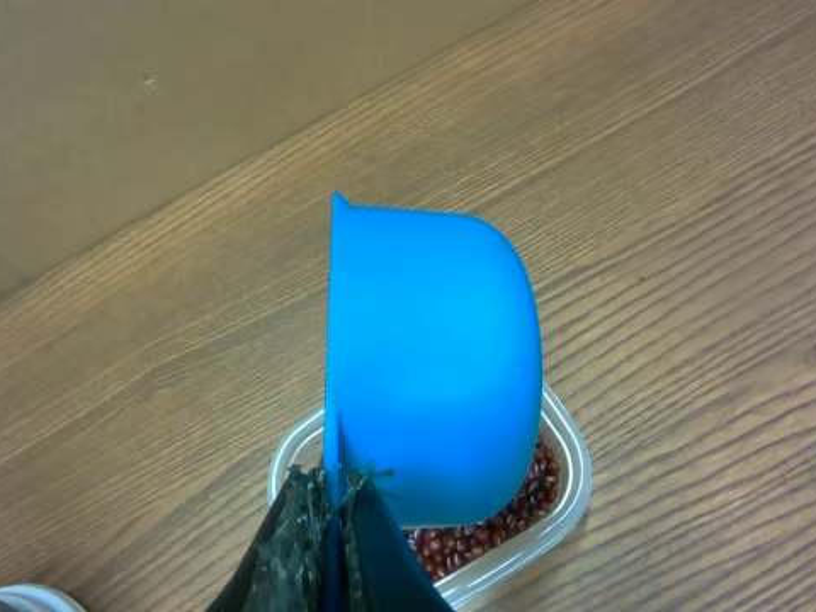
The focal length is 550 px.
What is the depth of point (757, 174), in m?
0.387
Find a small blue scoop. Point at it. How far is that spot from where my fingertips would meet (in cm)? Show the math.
Where the fingertips would meet: pixel (342, 505), depth ≈ 9.5 cm
Small blue scoop: pixel (434, 342), depth ≈ 9.9 cm
Forward = object depth - fingertip depth = 9.9 - 9.5 = 0.4 cm
Right of the fingertips ≈ 1.6 cm
Down from the fingertips ≈ -2.8 cm
Distance = √(forward² + right² + down²) = √(0.4² + 1.6² + (-2.8)²) = 3.2 cm
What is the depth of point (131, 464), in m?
0.402
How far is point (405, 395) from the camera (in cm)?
9.6
